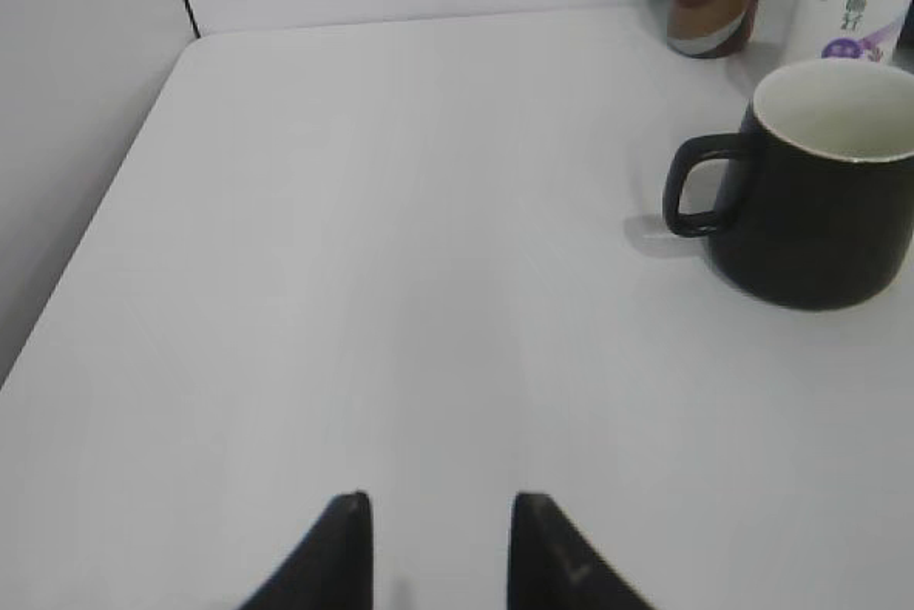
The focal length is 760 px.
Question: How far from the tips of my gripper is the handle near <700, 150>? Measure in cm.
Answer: 30.0

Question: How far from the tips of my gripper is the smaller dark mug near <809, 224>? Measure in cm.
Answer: 29.9

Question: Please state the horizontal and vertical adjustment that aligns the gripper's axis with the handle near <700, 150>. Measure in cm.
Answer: 12.7 right, 3.2 up

